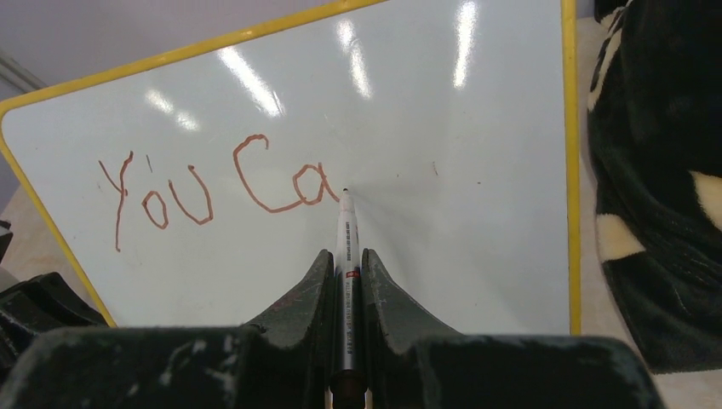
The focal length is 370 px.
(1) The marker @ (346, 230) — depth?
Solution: 15.4 centimeters
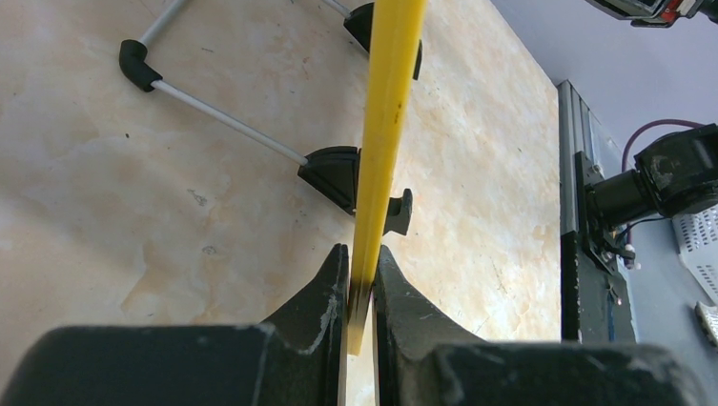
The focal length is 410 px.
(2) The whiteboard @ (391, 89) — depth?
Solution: 6.4 centimeters
